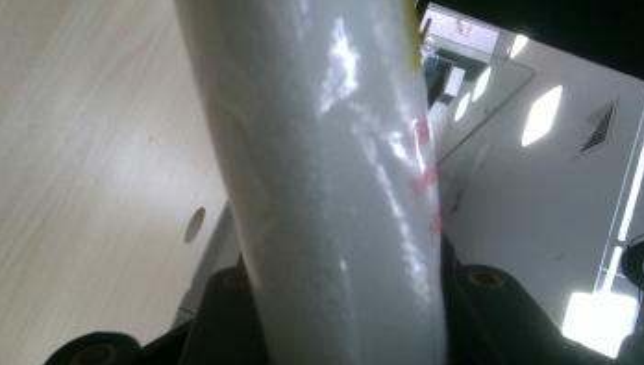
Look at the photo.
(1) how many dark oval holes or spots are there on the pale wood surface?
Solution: just one
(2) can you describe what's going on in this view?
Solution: a shiny whitish packet or wrapped object with some red and yellow markings fills the middle of the view, with black gripper parts along the bottom. there's a pale wood-grain surface on the left, and a room with a light ceiling and bright lights on the right.
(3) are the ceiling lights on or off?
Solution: the ceiling lights are on.
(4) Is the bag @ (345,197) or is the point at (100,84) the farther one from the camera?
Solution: The point at (100,84).
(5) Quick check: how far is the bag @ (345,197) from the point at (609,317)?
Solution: 280.1 cm.
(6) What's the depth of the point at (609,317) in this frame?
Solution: 225.8 cm.
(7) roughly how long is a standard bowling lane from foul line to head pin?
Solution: about 18 metres (60 feet)
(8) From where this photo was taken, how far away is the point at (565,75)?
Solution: 317.2 cm.
